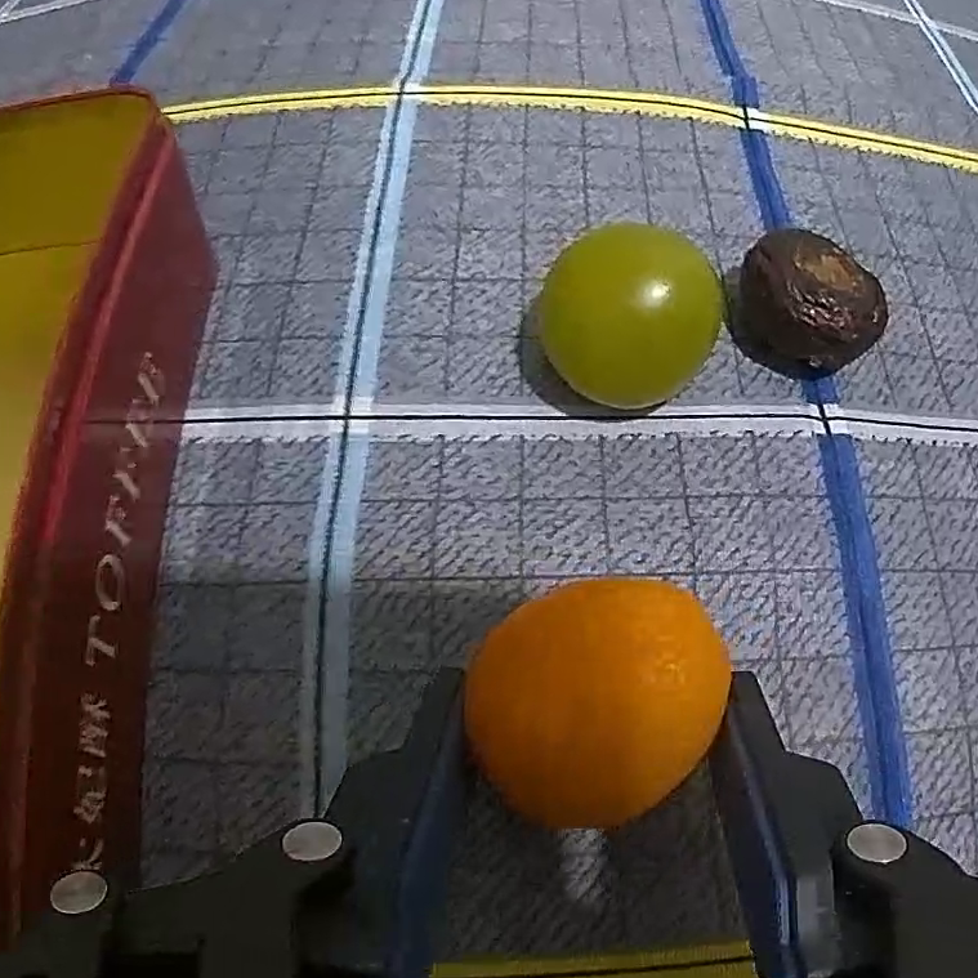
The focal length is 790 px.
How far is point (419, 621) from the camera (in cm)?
14.0
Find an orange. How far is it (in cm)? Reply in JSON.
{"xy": [595, 700], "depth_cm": 9.8}
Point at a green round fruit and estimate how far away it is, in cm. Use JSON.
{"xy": [633, 331], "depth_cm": 14.4}
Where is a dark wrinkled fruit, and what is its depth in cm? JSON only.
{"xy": [813, 315], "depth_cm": 16.0}
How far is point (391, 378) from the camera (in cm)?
16.4
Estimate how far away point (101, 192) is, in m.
0.157
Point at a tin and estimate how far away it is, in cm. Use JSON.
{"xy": [98, 592], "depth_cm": 11.0}
